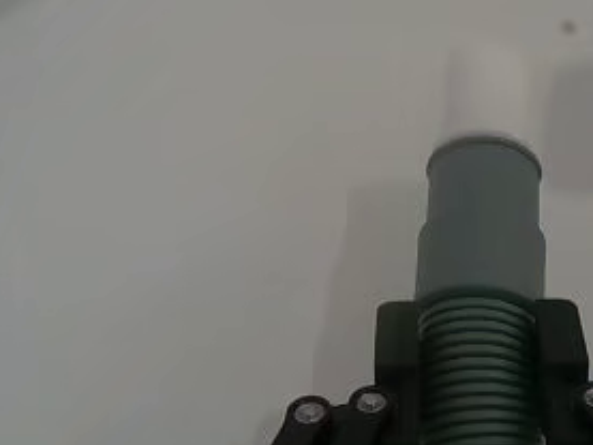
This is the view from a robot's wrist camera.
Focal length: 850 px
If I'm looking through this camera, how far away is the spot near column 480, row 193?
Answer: About 172 millimeters.
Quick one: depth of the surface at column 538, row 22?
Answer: About 225 millimeters.
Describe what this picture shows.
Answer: A dark grey-green tube with a ribbed lower section, held in a black mount with screws, points out over a plain, pale grey surface.
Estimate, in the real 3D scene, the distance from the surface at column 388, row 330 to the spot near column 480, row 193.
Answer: About 35 millimeters.
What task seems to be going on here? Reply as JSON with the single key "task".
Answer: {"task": "possibly vacuuming or suction work on a pale surface, though this is not certain"}
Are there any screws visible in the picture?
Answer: Yes, near the bottom edge.
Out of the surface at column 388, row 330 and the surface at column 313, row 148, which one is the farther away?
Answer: The surface at column 313, row 148.
